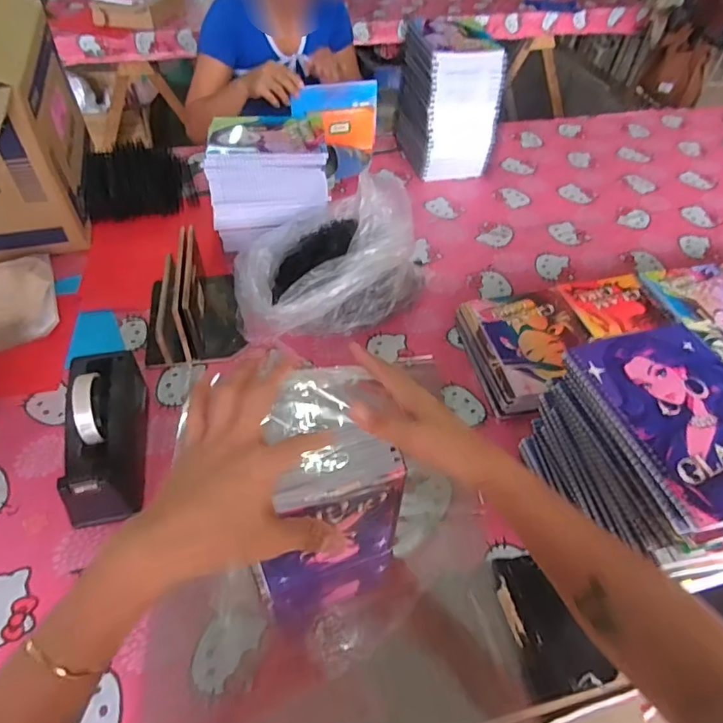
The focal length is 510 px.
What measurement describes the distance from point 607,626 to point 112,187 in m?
1.112

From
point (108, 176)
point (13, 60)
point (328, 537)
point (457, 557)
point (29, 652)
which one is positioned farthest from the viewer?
point (108, 176)

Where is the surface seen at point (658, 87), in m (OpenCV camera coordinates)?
(1.313, -1.208, 2.232)

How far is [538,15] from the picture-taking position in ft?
7.199

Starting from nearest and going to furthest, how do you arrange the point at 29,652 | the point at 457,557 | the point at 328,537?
the point at 29,652
the point at 328,537
the point at 457,557

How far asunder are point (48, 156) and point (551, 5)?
7.566 feet

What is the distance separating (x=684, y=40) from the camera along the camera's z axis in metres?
2.107

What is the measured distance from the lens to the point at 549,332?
804 mm

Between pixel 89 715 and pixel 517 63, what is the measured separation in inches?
112.02

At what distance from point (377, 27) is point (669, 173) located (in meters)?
1.385

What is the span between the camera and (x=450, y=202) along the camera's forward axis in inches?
44.60

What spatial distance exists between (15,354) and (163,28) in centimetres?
170.8

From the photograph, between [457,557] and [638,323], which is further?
[638,323]

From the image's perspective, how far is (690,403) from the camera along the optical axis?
49.0 centimetres

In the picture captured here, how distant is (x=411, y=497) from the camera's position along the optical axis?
26.52 inches

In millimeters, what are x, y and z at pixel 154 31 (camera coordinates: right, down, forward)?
(-778, -1245, 1906)

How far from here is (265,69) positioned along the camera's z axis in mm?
1092

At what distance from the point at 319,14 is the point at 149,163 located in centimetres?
57.4

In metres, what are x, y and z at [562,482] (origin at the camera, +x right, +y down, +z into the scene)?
(0.234, 0.140, 0.602)

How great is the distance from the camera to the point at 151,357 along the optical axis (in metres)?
0.796

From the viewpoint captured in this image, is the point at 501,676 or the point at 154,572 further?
the point at 501,676

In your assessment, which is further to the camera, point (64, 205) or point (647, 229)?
point (647, 229)

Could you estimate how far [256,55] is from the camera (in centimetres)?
126.8
